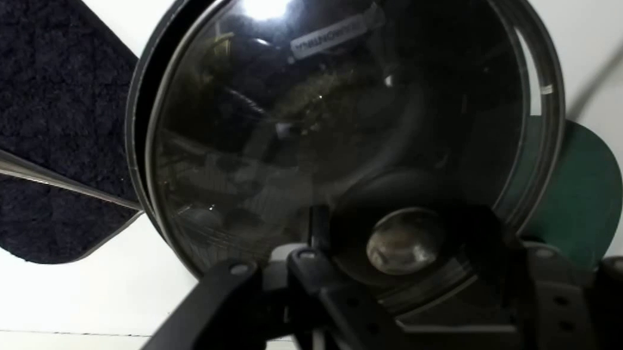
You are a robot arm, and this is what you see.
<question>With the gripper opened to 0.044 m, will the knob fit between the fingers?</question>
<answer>yep</answer>
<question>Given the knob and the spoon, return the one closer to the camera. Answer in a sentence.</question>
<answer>Comparing how far the knob and the spoon are from the camera, the nearer is the knob.</answer>
